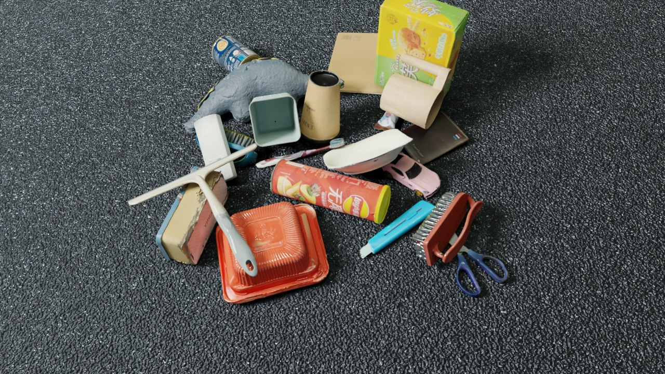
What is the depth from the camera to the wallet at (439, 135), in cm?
96.8
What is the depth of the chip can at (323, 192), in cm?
87.9
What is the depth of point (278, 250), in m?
0.778
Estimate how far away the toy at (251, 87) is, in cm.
104.3
